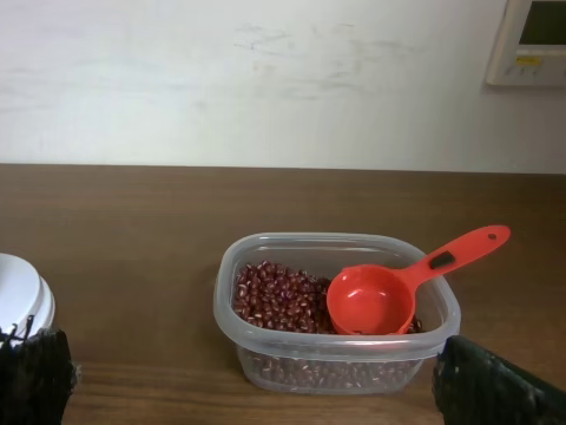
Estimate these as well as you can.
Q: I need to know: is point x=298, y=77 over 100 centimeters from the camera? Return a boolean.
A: False
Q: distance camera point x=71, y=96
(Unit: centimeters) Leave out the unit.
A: 56.2
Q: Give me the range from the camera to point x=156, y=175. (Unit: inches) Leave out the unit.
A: 23.0
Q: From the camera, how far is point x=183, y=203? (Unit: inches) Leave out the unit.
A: 19.9
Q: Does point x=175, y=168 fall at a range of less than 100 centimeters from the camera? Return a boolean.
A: True
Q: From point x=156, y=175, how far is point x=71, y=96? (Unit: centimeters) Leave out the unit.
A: 17.5
